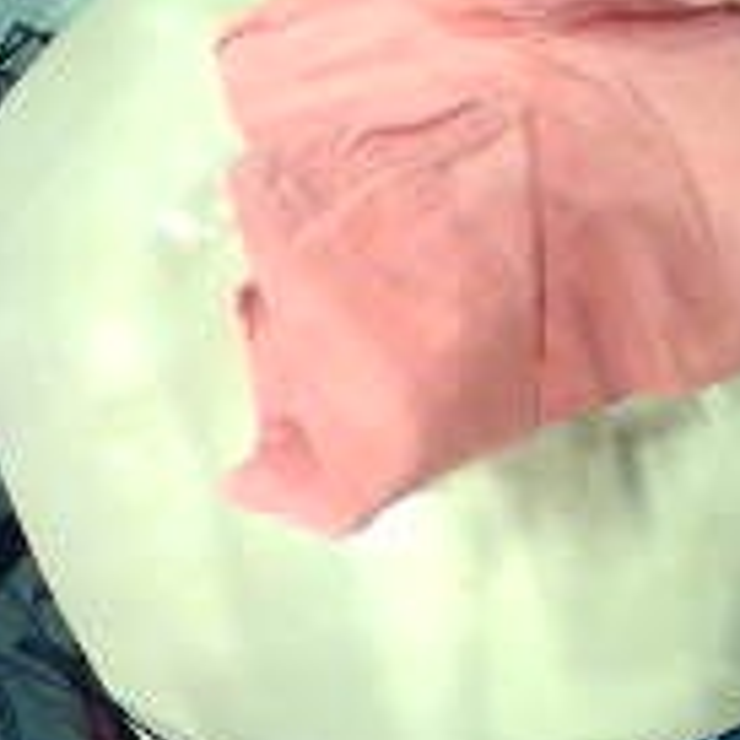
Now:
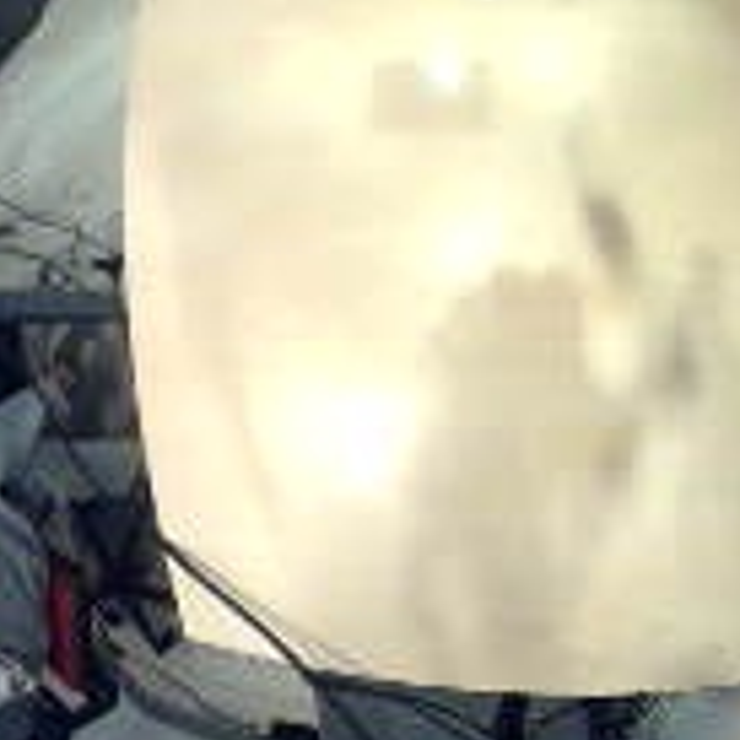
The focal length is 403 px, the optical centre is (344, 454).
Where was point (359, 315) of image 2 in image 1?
[152, 587]
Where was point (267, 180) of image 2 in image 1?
[75, 499]
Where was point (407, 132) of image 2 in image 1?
[127, 458]
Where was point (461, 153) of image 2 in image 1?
[159, 470]
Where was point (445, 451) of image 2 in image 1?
[230, 662]
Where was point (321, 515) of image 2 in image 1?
[190, 700]
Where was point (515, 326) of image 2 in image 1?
[231, 586]
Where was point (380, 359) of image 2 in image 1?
[173, 612]
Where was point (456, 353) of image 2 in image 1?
[208, 606]
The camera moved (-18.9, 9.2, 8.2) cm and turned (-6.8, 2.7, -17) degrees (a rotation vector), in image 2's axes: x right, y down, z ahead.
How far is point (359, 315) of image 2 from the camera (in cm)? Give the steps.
Same point in image 1: (152, 587)
Lens distortion: too large to triangulate
Depth by eye ≈ 20.5 cm
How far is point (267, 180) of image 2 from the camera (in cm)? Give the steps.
Same point in image 1: (75, 499)
Lens distortion: too large to triangulate
Depth by eye ≈ 20.3 cm
